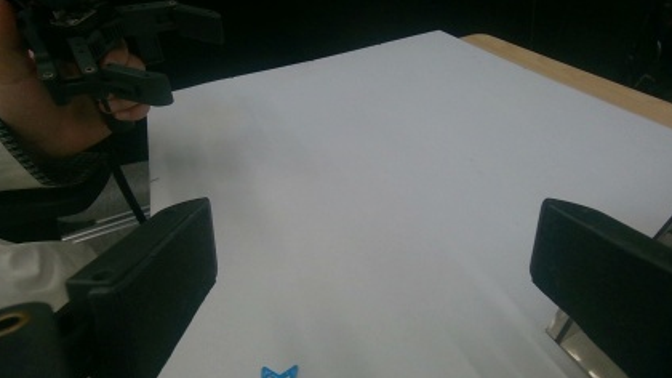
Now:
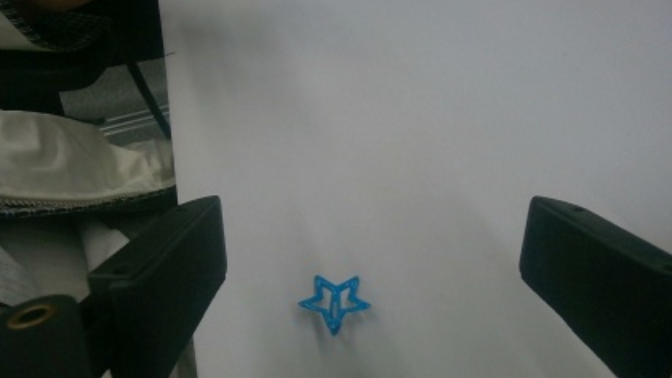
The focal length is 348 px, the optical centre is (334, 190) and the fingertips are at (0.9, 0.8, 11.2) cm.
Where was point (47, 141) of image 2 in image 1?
[45, 266]
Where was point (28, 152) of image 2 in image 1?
[29, 278]
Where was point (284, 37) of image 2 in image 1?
[248, 158]
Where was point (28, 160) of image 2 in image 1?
[28, 285]
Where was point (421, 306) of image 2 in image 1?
out of view
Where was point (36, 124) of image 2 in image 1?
[38, 252]
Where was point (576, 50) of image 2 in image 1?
[480, 155]
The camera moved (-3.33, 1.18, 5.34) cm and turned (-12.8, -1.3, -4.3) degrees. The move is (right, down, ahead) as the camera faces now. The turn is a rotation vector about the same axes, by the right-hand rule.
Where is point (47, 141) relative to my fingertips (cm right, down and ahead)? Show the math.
Match in image 1: (45, 266)
Lens distortion: small
Without the rotation = (45, 266) rotated by (12.8, 1.3, 4.3) degrees = (61, 166)
Parallax in y = 166 - 141 = 25 px
Pixels from centre = 166 - 190 = -24 px
Depth = (focal length * move down - pixels from centre * move ahead) / parallax = (348 * 1.18 - (-24) * 5.34) / 25 = (410.64 - (-128.16)) / 25 = 538.8 / 25 = 21.6 cm
Right of the camera ~ -18.0 cm
Down from the camera ~ -3.0 cm
From the fingertips = (right, down, depth) - fingertips = (-18.0, -3.0, 21.6) - (0.9, 0.8, 11.2) = (-18.9, -3.8, 10.4) cm
Between the fingers? no
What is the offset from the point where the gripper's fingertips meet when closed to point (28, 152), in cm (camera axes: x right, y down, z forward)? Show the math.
Match in image 1: (29, 278)
Lens distortion: small
Without the rotation = (29, 278) rotated by (12.8, 1.3, 4.3) degrees = (47, 176)
Parallax in y = 176 - 152 = 24 px
Pixels from centre = 176 - 190 = -14 px
Depth = (focal length * move down - pixels from centre * move ahead) / parallax = (348 * 1.18 - (-14) * 5.34) / 24 = (410.64 - (-74.76)) / 24 = 485.4 / 24 = 20.2 cm
Right of the camera ~ -18.0 cm
Down from the camera ~ -2.2 cm
From the fingertips = (right, down, depth) - fingertips = (-18.0, -2.2, 20.2) - (0.9, 0.8, 11.2) = (-18.9, -3.0, 9.0) cm
Between the fingers? no
